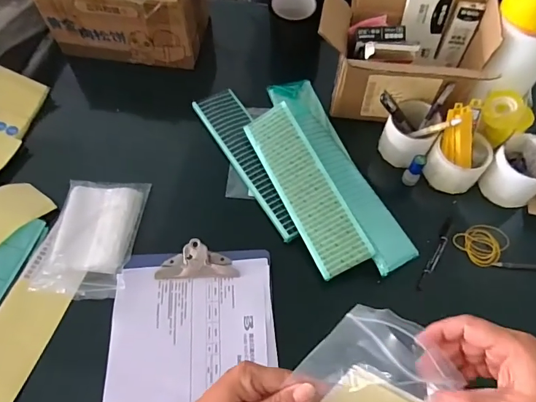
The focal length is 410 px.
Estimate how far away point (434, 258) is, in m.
0.627
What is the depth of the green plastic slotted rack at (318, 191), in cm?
63.6
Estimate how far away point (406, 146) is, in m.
0.662
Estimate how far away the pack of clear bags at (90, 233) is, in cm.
61.9
